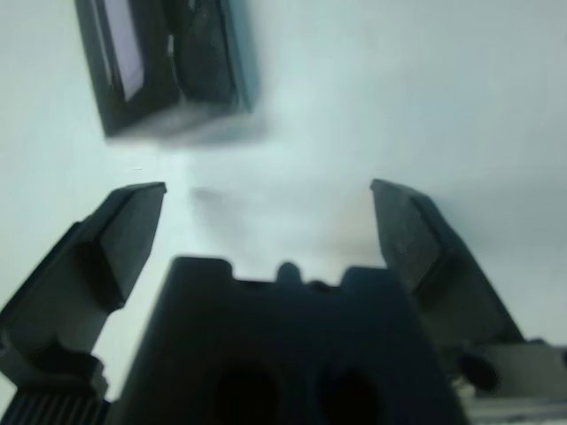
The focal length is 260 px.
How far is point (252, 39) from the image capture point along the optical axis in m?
0.119

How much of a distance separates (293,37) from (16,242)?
203mm

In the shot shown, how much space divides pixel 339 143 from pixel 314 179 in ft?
0.065

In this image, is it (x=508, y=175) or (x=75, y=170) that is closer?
(x=508, y=175)

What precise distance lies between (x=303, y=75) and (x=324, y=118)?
0.021 m

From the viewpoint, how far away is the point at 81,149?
0.476ft

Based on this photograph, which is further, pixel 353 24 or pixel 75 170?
pixel 75 170

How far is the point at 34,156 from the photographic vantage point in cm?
15.1

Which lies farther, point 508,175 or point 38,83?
point 38,83

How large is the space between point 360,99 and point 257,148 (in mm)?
51

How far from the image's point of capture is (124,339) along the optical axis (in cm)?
16.2

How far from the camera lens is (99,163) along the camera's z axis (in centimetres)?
14.4

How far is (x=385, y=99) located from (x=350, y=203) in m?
0.048

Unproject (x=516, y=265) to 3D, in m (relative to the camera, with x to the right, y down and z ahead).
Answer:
(0.113, 0.023, 0.117)

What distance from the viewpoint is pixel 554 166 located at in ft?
0.355

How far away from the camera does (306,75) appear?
11.8 centimetres

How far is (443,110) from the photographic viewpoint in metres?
0.113

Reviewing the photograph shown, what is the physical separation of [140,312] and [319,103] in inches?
6.05

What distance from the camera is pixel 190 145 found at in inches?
5.21

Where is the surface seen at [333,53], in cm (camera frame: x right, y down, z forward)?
(2.8, -7.1, 11.5)

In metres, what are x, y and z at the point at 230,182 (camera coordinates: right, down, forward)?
(-0.020, -0.016, 0.133)
